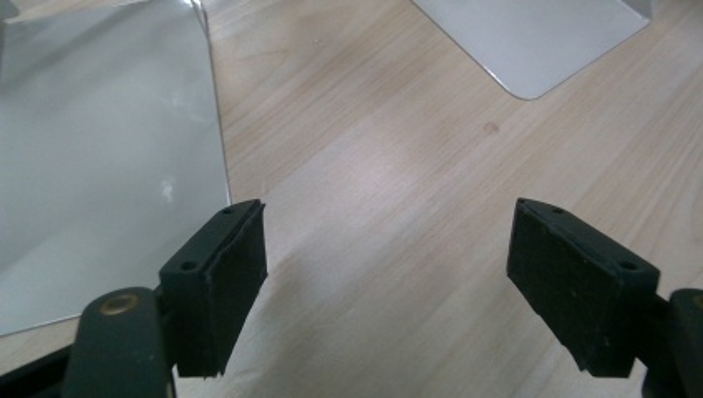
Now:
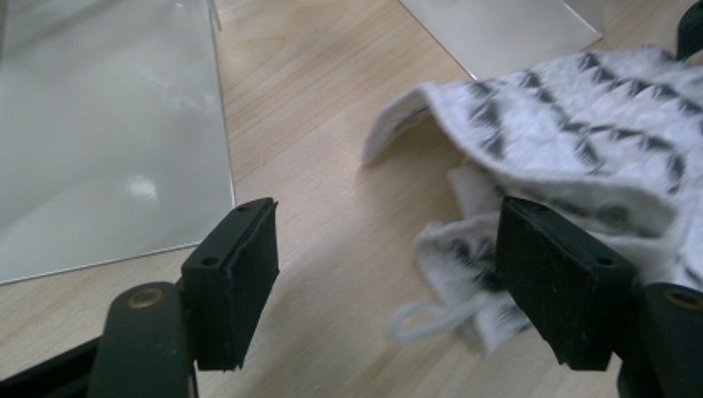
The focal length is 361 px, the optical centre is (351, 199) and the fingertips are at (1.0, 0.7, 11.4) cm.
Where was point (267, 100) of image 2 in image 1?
[269, 120]
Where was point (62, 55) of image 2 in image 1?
[57, 86]
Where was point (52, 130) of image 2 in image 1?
[49, 164]
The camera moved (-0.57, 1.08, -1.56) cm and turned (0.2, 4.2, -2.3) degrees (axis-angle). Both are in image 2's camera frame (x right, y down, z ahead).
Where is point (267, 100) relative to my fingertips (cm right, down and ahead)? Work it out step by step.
Match in image 1: (269, 120)
Lens distortion: small
Corrected for the turn = (269, 120) rotated by (-0.2, -4.2, 2.3) degrees = (244, 116)
Shift in x = 244 - 267 = -23 px
Pixels from centre = 244 - 351 = -107 px
Depth = (focal length × move right - pixels from centre × move ahead) / shift = (361 × (-0.57) - (-107) × (-1.56)) / (-23) = (-205.77 - 166.92) / (-23) = -372.69 / (-23) = 16.2 cm
Right of the camera = (x - centre x) × depth / focal length = (267 - 351) × 16.2 / 361 = -3.8 cm
Down from the camera = (y - centre y) × depth / focal length = (100 - 199) × 16.2 / 361 = -4.4 cm
Offset = (right, down, depth) - fingertips = (-3.8, -4.4, 16.2) - (1.0, 0.7, 11.4) = (-4.8, -5.1, 4.8) cm
Between the fingers? no
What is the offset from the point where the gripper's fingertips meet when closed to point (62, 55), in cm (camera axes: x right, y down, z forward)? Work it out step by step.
Match in image 1: (57, 86)
Lens distortion: small
Corrected for the turn = (57, 86) rotated by (-0.2, -4.2, 2.3) degrees = (16, 67)
Shift in x = 16 - 62 = -46 px
Pixels from centre = 16 - 351 = -335 px
Depth = (focal length × move right - pixels from centre × move ahead) / shift = (361 × (-0.57) - (-335) × (-1.56)) / (-46) = (-205.77 - 522.6) / (-46) = -728.37 / (-46) = 15.8 cm
Right of the camera ≈ -12.8 cm
Down from the camera ≈ -6.4 cm
Offset = (right, down, depth) - fingertips = (-12.8, -6.4, 15.8) - (1.0, 0.7, 11.4) = (-13.8, -7.1, 4.4) cm
Between the fingers? no
